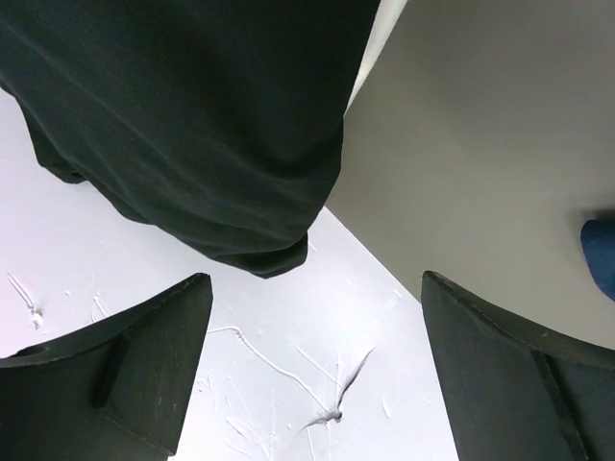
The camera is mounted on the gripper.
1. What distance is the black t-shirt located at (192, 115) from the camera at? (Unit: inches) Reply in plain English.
Relative to the camera, the black t-shirt located at (192, 115) sits at a depth of 4.9 inches.
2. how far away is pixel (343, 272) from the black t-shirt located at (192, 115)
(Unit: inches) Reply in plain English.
A string stretched from the black t-shirt located at (192, 115) to pixel (343, 272) would measure 11.1 inches.
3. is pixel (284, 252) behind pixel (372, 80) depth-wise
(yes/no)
yes
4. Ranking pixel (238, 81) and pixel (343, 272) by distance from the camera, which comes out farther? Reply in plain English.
Between pixel (343, 272) and pixel (238, 81), the one that lies farther from the camera is pixel (343, 272).
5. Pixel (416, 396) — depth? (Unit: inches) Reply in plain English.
The distance between the camera and pixel (416, 396) comes out to 15.9 inches.
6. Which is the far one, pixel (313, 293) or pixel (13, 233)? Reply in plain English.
Of pixel (313, 293) and pixel (13, 233), the one sitting further away is pixel (313, 293).
